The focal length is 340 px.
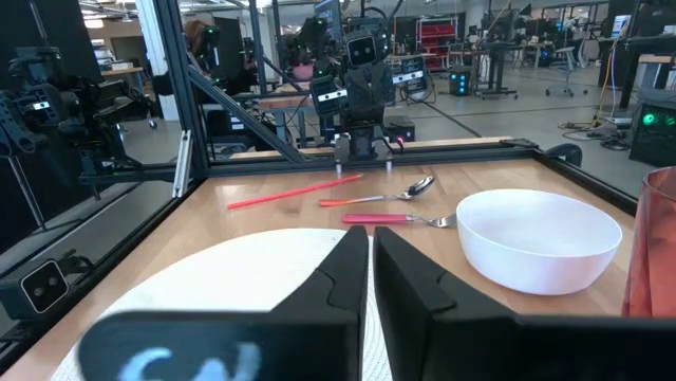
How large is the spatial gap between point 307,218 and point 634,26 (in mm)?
4172

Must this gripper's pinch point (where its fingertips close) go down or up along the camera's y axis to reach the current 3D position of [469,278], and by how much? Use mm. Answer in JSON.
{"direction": "down", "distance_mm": 81}

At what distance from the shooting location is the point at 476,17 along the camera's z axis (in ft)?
13.999

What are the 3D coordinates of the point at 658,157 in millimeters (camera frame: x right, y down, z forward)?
(2546, -253, 2676)

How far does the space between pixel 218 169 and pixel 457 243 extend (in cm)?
53.2

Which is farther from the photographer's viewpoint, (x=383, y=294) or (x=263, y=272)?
(x=263, y=272)

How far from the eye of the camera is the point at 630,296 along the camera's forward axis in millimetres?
235

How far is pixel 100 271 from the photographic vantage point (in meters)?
0.416

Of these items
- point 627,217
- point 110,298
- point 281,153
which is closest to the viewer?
point 110,298

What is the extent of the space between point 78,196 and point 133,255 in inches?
102.84

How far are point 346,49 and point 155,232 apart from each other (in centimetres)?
41.8

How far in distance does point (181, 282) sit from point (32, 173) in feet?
8.046

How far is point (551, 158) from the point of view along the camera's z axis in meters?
0.680

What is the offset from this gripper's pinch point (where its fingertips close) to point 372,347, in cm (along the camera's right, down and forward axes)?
(2.0, 12.0, 18.9)

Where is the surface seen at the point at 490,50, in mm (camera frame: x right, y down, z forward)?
(1979, -1790, 4371)

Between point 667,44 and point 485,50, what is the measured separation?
5.868 feet

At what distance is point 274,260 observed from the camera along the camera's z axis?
0.434 metres

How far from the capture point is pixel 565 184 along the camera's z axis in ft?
1.937

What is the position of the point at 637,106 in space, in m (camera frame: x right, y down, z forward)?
(2.509, -0.691, 2.821)

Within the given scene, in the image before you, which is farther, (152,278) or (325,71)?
(325,71)

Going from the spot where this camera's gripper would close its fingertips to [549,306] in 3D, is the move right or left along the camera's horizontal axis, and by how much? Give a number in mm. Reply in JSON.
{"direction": "right", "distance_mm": 196}

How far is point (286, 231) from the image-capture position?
497mm

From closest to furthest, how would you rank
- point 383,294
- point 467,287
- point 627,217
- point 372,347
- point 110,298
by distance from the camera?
1. point 467,287
2. point 383,294
3. point 372,347
4. point 110,298
5. point 627,217

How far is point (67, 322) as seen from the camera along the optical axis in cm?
34.8

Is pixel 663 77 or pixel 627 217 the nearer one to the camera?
pixel 627 217

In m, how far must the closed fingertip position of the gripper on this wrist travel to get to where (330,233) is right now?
0.379

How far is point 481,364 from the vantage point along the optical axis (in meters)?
0.044
